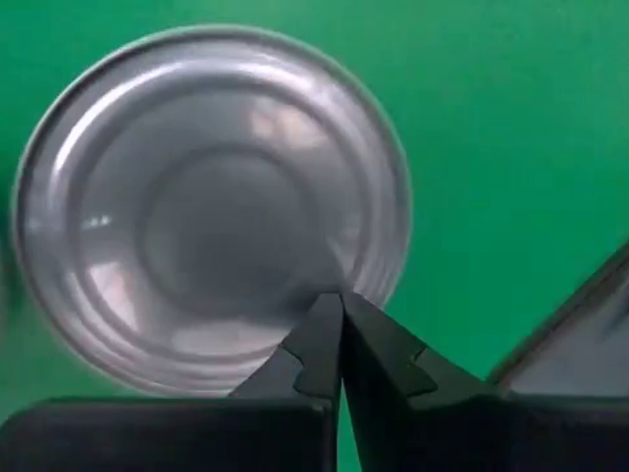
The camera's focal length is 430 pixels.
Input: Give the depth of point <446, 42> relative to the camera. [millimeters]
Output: Approximately 118 millimetres
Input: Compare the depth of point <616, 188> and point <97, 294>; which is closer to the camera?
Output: Point <97, 294>
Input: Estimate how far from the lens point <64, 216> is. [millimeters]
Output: Approximately 104 millimetres
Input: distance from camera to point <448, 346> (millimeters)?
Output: Approximately 150 millimetres
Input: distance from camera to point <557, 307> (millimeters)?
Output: Approximately 157 millimetres
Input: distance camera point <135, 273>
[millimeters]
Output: Approximately 111 millimetres
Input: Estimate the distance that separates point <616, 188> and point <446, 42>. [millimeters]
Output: Approximately 82 millimetres
